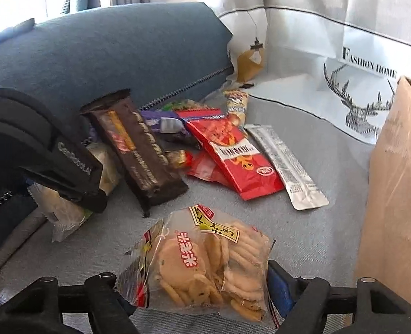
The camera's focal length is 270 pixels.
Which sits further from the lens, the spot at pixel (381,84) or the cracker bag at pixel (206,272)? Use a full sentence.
Out of the cracker bag at pixel (206,272) and the spot at pixel (381,84), the one further from the camera is the spot at pixel (381,84).
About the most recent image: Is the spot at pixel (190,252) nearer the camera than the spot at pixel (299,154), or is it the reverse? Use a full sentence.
Between the spot at pixel (190,252) and the spot at pixel (299,154), the one closer to the camera is the spot at pixel (190,252).
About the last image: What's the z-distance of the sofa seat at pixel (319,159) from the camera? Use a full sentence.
By my estimate, the sofa seat at pixel (319,159) is 32.0 centimetres from the camera.
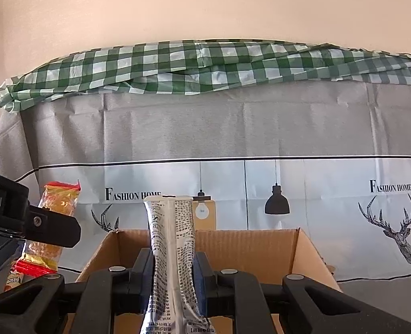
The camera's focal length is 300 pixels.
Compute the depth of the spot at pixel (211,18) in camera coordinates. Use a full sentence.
Along the camera's viewing axis, the spot at pixel (211,18) is 78.5 centimetres out.
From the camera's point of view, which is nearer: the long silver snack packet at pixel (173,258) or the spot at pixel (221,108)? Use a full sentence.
Measured from the camera, the closer of the long silver snack packet at pixel (173,258) and the spot at pixel (221,108) is the long silver snack packet at pixel (173,258).
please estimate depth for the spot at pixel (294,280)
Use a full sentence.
Measured from the camera, the spot at pixel (294,280) is 8.9 centimetres away.
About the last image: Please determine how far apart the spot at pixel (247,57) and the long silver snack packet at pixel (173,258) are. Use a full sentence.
The spot at pixel (247,57) and the long silver snack packet at pixel (173,258) are 63.8 centimetres apart.
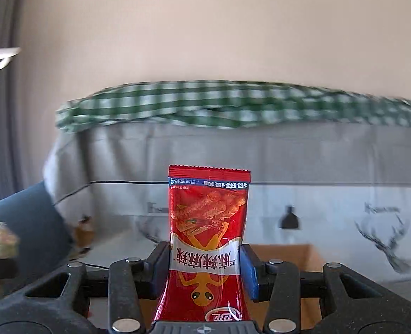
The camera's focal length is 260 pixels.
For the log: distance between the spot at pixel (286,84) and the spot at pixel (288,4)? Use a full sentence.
In the real scene, the spot at pixel (286,84) and the spot at pixel (288,4) are separated by 34.5 centimetres, point to point.
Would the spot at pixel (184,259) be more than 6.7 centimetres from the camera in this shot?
yes
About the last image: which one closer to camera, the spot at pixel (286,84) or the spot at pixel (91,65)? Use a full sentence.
Of the two, the spot at pixel (286,84) and the spot at pixel (91,65), the one nearest the camera is the spot at pixel (286,84).
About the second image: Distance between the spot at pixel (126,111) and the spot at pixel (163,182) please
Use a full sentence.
From the spot at pixel (126,111) to the spot at pixel (163,182) it is 18.6 centimetres.
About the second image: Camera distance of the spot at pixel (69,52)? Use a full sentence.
The depth at the spot at pixel (69,52) is 81.7 centimetres.
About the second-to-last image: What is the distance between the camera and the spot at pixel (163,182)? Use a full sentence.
Measured from the camera, the spot at pixel (163,182) is 67.3 centimetres away.
